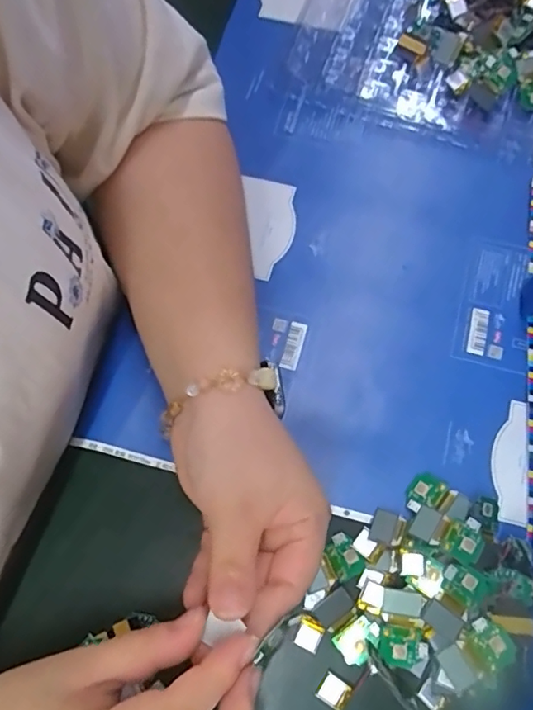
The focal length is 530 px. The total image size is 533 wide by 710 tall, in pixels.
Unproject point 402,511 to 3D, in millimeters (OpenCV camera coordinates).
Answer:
(80, 92, 306)

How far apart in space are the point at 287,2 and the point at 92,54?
258 mm

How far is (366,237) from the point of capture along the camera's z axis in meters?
0.38

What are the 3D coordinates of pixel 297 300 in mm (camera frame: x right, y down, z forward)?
(21, -36, 366)

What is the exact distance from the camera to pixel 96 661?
218 millimetres

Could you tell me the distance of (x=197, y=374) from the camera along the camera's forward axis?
0.27 m

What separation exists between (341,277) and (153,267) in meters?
0.13

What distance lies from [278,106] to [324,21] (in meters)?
0.09

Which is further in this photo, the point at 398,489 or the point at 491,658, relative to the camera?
the point at 398,489

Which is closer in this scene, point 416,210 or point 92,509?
point 92,509

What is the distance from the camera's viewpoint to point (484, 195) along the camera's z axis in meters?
0.38

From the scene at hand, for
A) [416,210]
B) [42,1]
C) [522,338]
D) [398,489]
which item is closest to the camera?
[42,1]

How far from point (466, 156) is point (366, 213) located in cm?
8.5

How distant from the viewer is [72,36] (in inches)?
9.73

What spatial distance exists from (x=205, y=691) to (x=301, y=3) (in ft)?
1.57

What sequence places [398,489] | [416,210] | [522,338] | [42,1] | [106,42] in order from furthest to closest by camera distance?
[416,210] > [522,338] > [398,489] > [106,42] > [42,1]

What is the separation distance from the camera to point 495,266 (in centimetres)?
36.5

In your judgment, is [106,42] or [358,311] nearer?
[106,42]

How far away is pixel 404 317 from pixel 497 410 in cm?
8.5

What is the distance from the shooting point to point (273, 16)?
45.5 centimetres

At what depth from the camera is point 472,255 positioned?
1.205 feet

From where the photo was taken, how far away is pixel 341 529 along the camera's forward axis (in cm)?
30.7

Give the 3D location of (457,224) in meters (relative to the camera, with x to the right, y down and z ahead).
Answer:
(0.134, -0.090, 0.379)
